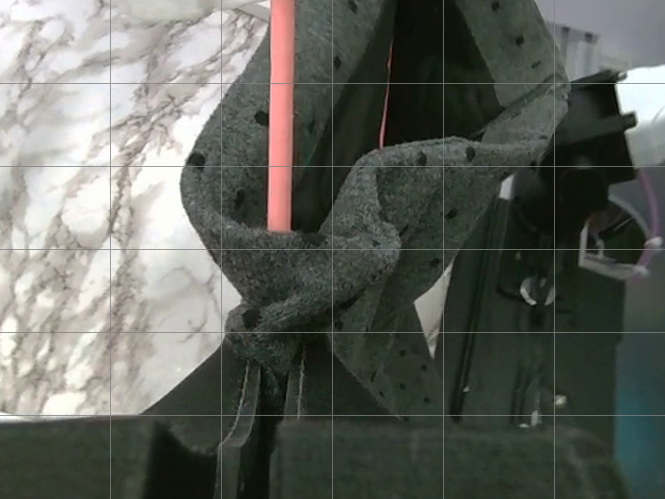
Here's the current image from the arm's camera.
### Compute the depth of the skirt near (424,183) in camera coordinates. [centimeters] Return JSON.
{"estimate_cm": 12.8}

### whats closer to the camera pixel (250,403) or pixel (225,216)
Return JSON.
{"estimate": "pixel (250,403)"}

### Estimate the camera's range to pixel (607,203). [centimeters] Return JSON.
{"estimate_cm": 45.7}

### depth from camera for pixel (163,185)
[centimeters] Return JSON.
{"estimate_cm": 53.1}

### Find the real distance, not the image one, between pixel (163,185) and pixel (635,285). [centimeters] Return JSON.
{"estimate_cm": 45.2}

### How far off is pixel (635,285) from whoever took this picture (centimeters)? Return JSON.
{"estimate_cm": 52.5}

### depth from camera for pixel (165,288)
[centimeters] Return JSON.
{"estimate_cm": 47.4}

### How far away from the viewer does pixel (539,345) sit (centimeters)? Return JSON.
{"estimate_cm": 48.2}

